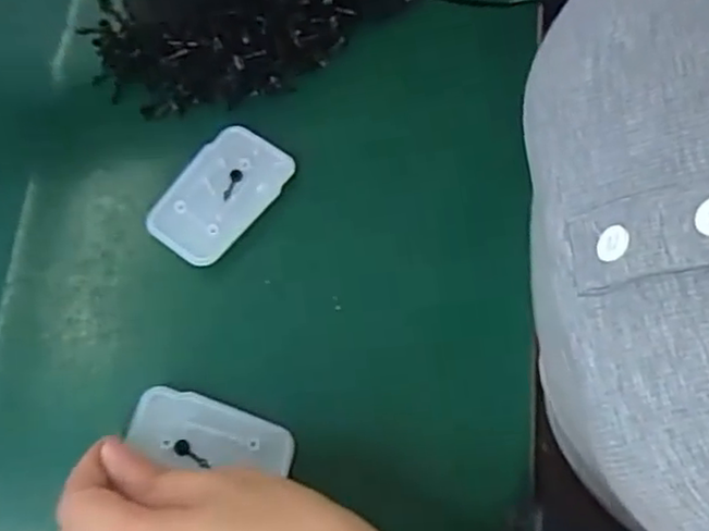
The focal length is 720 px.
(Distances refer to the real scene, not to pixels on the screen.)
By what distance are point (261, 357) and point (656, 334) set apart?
18.0cm

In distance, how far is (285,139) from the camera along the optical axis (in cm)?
35.4

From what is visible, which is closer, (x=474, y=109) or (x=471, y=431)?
(x=471, y=431)

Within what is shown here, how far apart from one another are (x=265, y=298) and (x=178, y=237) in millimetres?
50

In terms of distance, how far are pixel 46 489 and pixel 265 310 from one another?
0.122 metres

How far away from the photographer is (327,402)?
33.0 cm

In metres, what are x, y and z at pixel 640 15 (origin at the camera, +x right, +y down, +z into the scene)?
(0.087, -0.076, 0.222)

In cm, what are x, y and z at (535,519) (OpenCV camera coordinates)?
(6.8, 9.6, 27.6)

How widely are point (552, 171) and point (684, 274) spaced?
59 millimetres

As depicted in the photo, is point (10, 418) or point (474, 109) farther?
point (474, 109)

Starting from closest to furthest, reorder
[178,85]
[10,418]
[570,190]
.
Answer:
[570,190] < [10,418] < [178,85]

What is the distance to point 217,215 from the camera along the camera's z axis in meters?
0.338

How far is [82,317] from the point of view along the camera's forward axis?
12.79 inches

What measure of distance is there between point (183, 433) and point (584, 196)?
0.616 ft

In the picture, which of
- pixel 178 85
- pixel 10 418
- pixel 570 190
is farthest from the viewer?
pixel 178 85

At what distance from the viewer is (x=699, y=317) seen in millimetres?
202

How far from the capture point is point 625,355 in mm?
220

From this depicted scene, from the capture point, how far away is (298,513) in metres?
0.250

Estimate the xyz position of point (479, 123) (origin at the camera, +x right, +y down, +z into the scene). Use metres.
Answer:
(0.062, -0.071, 0.361)

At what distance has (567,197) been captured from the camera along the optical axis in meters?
0.240

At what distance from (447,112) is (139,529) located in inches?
9.44

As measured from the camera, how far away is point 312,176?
13.68 inches
